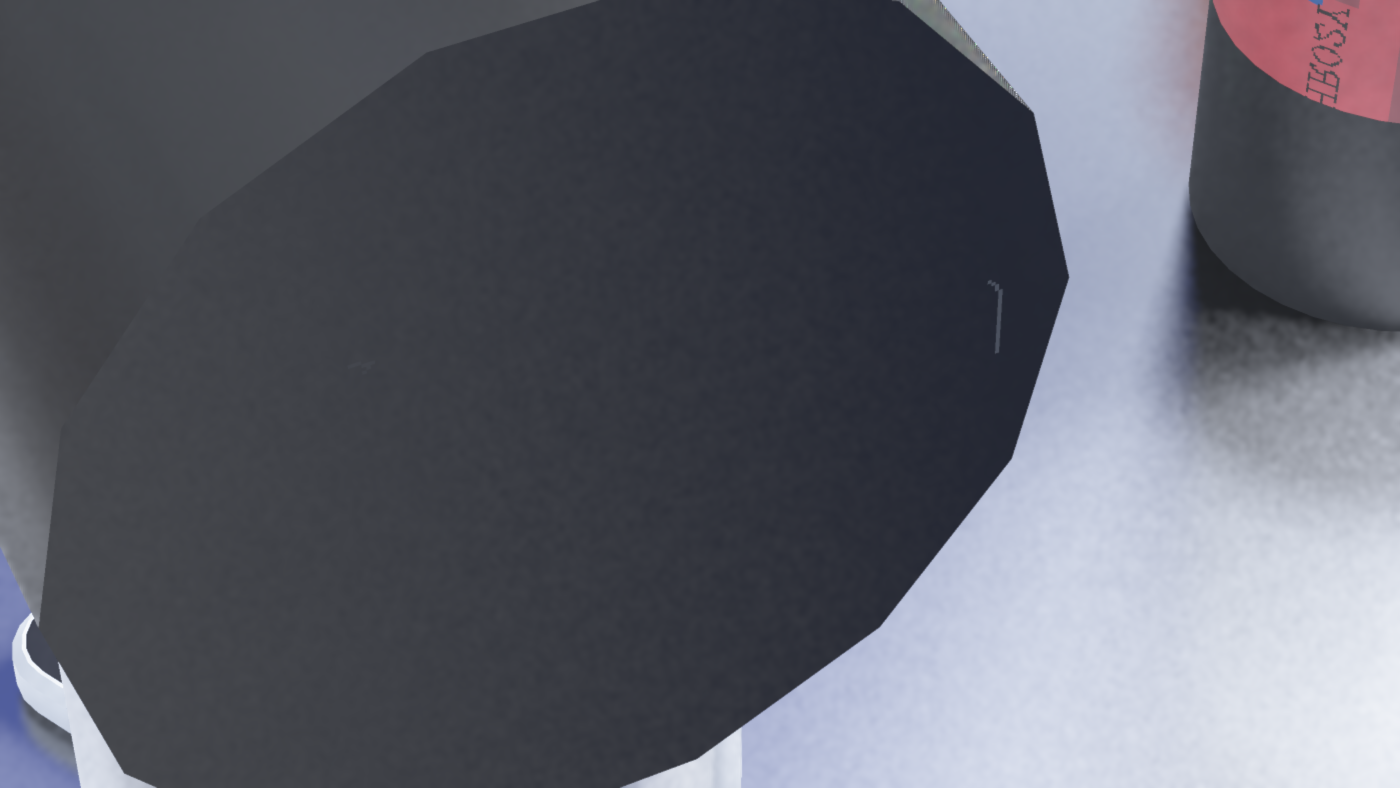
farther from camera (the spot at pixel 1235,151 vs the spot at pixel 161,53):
The spot at pixel 1235,151
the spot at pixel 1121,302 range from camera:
22.6 inches
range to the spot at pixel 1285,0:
21.2 inches
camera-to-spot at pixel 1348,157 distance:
21.6 inches
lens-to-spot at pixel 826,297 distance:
11.2 inches
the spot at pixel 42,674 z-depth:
20.0 inches
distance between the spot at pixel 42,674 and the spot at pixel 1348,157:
7.8 inches
